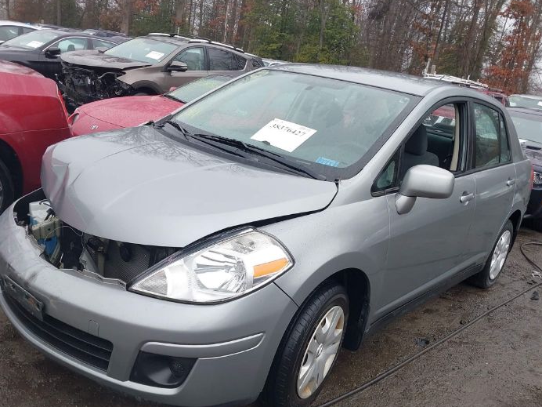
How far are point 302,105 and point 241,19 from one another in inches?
1132

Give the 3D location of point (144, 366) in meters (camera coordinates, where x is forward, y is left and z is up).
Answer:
(2.19, 0.52, -0.66)

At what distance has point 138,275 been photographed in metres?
2.27

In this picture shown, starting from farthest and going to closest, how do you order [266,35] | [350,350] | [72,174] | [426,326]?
1. [266,35]
2. [426,326]
3. [350,350]
4. [72,174]

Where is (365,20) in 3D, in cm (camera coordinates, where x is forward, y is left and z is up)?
(2569, -445, 860)

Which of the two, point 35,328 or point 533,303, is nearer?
point 35,328

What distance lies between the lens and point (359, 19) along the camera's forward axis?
27123 mm

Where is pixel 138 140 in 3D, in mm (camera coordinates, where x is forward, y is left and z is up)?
(3211, 788, 371)

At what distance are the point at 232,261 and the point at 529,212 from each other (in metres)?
5.71

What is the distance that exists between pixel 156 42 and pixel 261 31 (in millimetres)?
16058

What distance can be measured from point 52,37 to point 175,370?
414 inches

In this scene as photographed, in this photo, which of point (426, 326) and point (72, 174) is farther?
point (426, 326)

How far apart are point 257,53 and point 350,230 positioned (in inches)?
940

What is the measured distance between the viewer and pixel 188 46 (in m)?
9.52

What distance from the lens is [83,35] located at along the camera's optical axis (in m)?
11.9

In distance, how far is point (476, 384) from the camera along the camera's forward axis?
3.32 m

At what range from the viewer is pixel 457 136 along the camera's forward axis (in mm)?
3754

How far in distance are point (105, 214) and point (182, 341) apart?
0.67 meters

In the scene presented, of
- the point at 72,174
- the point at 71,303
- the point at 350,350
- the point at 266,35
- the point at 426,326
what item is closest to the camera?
the point at 71,303

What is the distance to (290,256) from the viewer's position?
2.33 m

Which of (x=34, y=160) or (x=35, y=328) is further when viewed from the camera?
(x=34, y=160)

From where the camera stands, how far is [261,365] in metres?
2.31

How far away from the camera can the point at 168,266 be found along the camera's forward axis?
2220 mm
